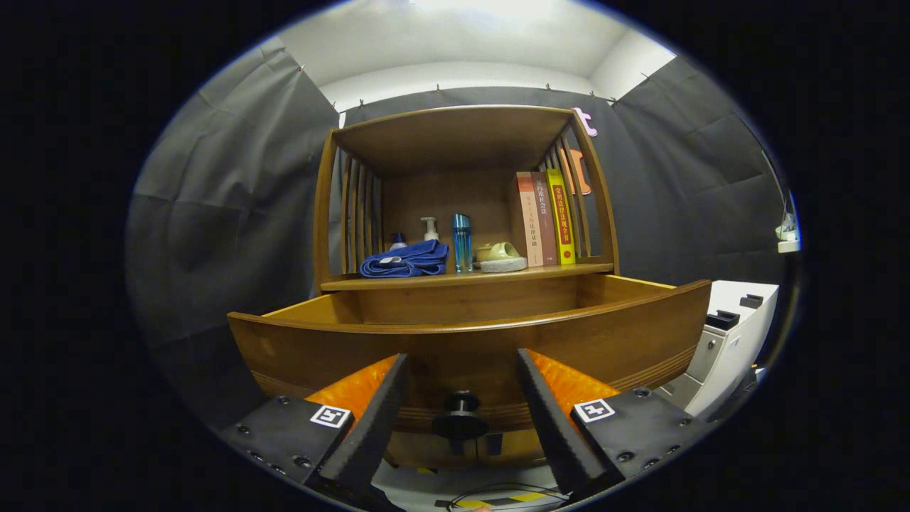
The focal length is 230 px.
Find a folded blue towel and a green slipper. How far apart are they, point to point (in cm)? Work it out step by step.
Folded blue towel: at (404, 260), depth ≈ 49.7 cm
Green slipper: at (502, 257), depth ≈ 41.8 cm
Offset across the image ≈ 19.9 cm
Depth offset = 49.7 - 41.8 = 7.9 cm
Total distance = √(offset across the image² + depth offset²) = √(19.9² + 7.9²) = 21.4 cm
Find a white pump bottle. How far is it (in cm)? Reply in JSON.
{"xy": [429, 229], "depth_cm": 71.9}
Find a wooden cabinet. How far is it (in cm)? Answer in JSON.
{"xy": [466, 214], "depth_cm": 74.5}
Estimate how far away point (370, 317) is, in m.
0.479
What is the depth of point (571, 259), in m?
0.531
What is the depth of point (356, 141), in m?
0.467
